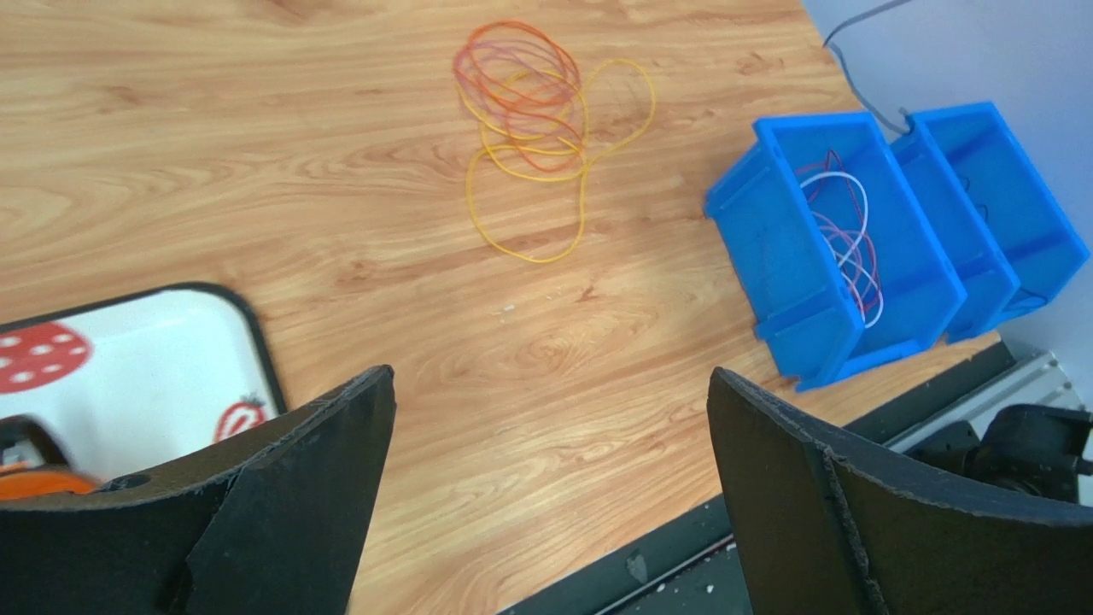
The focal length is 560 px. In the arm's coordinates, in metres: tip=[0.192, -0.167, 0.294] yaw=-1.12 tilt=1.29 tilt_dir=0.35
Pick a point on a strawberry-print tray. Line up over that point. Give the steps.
Strawberry-print tray: pixel (138, 370)
Where the gripper would land: (429, 483)
Gap right in the picture ≈ -0.198 m
Gap up in the picture ≈ 0.062 m
Picture right, in the arm's axes = (cos(yaw), sin(yaw)) = (cos(-1.12), sin(-1.12)) = (0.436, -0.900)
Picture up, in the arm's axes = (-sin(yaw), cos(yaw)) = (0.900, 0.436)
Move = gap right × picture right + gap up × picture up = -0.198 × (0.436, -0.900) + 0.062 × (0.900, 0.436) = (-0.031, 0.205) m
Goal = tip + move = (0.192, -0.167) + (-0.031, 0.205) = (0.161, 0.038) m
Distance to move = √((-0.031)² + 0.205²) = 0.207 m
Lined up before the move (within 0.02 m)? 0.207 ≥ 0.02, so no
